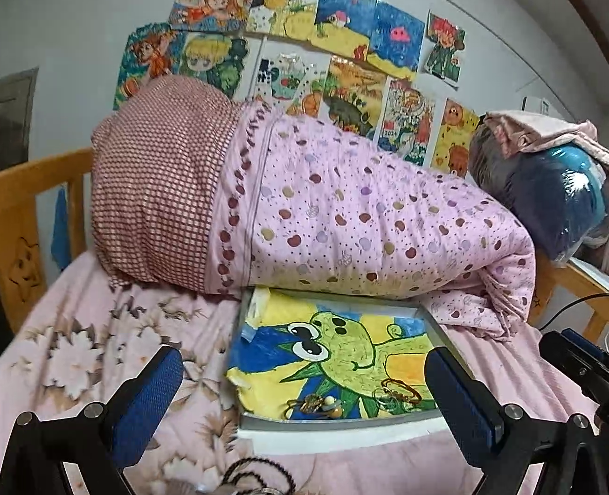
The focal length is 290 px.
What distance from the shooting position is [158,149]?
40.5 centimetres

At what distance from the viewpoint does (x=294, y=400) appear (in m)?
0.314

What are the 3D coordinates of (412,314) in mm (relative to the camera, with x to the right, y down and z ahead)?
(215, 131, 530)

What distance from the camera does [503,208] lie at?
50.0 cm

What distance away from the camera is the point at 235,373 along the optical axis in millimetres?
281

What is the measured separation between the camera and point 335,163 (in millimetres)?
485

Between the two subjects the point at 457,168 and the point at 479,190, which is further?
the point at 457,168

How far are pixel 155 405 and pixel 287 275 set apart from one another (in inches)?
14.04

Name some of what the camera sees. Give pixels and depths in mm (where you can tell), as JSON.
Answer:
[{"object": "rolled pink dotted quilt", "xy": [346, 213], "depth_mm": 444}, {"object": "pink-sheeted bed", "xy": [556, 400]}, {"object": "frog drawing", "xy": [352, 357], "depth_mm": 408}]

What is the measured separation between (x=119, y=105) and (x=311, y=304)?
3.391 ft

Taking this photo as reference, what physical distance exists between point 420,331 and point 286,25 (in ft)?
3.658

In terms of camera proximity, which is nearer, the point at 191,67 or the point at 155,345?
the point at 155,345

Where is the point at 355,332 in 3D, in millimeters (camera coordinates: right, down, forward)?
(87, 143, 463)

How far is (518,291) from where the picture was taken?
489 millimetres

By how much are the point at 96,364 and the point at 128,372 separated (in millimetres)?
44

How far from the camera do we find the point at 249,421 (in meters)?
0.255

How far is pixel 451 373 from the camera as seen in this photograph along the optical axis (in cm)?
8.3

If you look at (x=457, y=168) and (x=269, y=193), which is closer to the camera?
(x=269, y=193)
